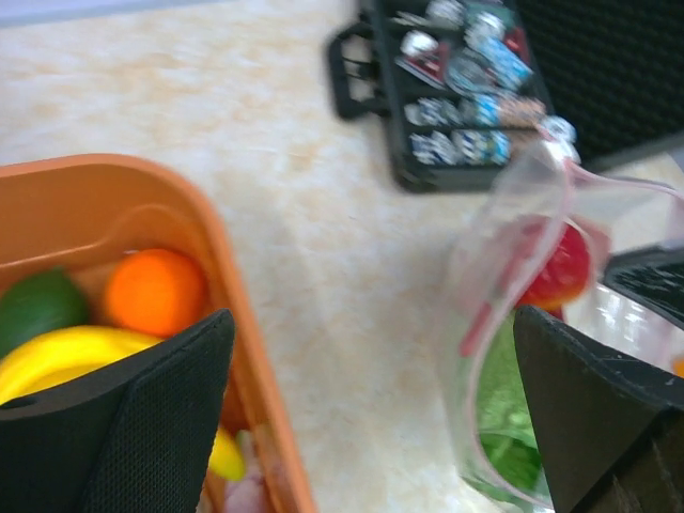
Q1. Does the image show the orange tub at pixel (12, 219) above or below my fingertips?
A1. above

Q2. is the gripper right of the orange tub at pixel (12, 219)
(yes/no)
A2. yes

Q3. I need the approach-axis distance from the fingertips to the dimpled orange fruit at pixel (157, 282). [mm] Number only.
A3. 129

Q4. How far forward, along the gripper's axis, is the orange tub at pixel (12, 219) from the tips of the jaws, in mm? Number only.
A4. 139

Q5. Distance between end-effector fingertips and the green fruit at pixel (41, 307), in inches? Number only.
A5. 12.0

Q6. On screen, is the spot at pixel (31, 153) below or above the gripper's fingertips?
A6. above

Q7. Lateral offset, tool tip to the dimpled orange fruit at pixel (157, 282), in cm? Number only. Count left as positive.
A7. 16.7

